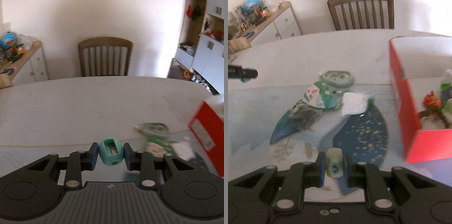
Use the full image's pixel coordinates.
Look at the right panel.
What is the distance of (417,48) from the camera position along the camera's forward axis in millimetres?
300

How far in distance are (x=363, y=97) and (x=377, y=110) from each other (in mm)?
41

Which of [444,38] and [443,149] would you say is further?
[444,38]

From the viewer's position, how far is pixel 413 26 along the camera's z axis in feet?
3.56

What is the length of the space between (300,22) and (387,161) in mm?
1334

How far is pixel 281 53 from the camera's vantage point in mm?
582

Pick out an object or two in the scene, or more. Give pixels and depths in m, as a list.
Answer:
- small pale cylinder [334, 165]: 0.131 m
- cluttered sideboard [271, 23]: 0.907 m
- open red box [408, 103]: 0.218 m
- dark crumpled packet [305, 117]: 0.326 m
- printed mat [249, 112]: 0.417 m
- wooden chair [361, 11]: 1.034 m

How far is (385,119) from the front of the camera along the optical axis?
31.6 cm

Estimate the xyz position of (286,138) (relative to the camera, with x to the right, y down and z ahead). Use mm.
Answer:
(-112, 56, 336)

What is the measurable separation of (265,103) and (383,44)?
392mm

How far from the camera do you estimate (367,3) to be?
0.97m

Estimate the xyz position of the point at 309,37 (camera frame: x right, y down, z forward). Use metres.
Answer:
(-0.122, -0.299, 0.611)

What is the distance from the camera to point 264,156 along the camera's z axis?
31.9cm

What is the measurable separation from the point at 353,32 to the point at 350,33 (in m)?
0.01

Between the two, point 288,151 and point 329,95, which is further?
point 329,95

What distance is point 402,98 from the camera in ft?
0.83

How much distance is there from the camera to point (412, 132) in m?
0.20

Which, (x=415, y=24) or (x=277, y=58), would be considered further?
(x=415, y=24)
